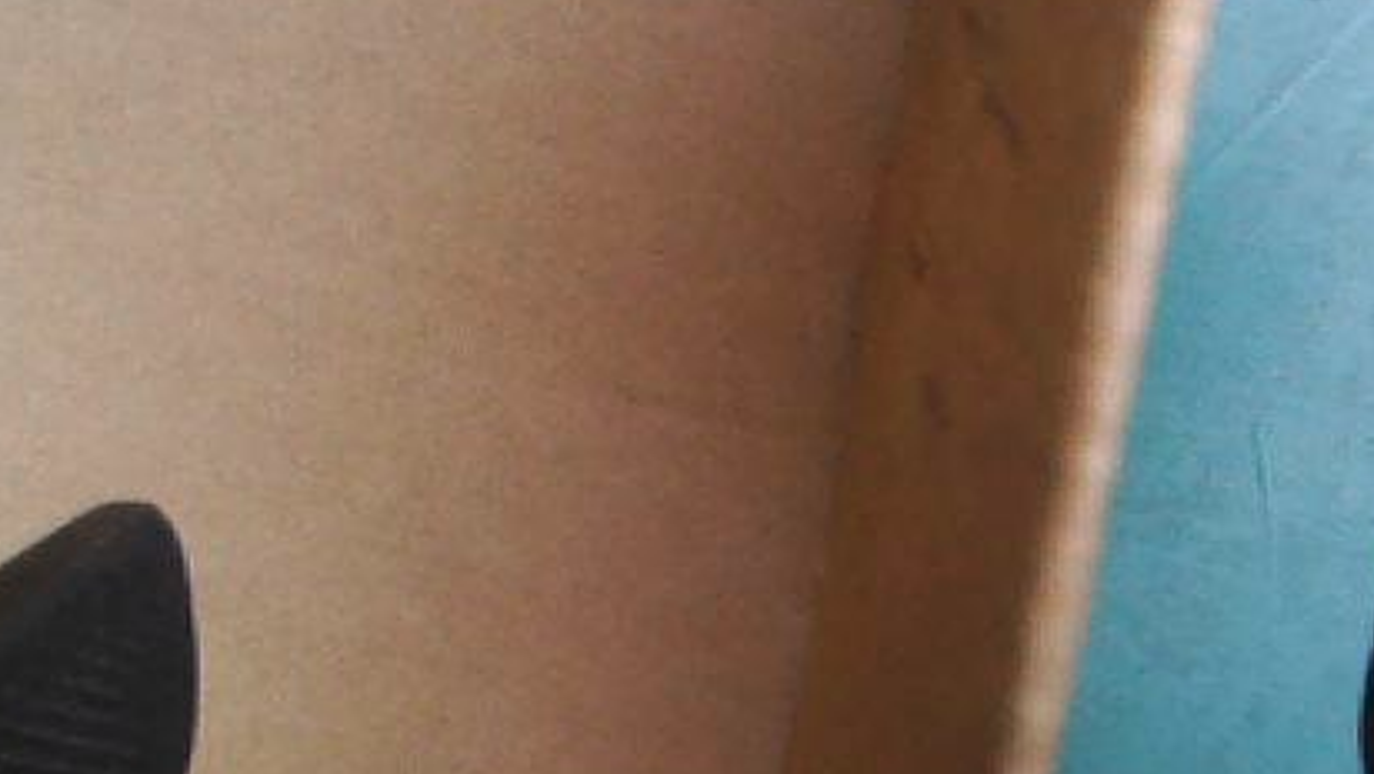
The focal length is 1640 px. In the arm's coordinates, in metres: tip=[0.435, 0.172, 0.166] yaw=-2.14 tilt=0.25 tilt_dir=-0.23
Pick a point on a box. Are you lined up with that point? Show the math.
Box: at (471, 55)
Where the gripper would land: (829, 399)
Error right in the image ≈ -0.042 m
Error up in the image ≈ 0.040 m
Image right, in the arm's axes = (cos(yaw), sin(yaw)) = (cos(-2.14), sin(-2.14)) = (-0.539, -0.842)
Image up, in the arm's axes = (-sin(yaw), cos(yaw)) = (0.842, -0.539)
Move = error right × image right + error up × image up = -0.042 × (-0.539, -0.842) + 0.040 × (0.842, -0.539) = (0.056, 0.014) m
Goal = tip + move = (0.435, 0.172) + (0.056, 0.014) = (0.491, 0.186) m
Distance to move = √(0.056² + 0.014²) = 0.058 m
Lined up (within 0.02 m)? 0.058 ≥ 0.02, so no
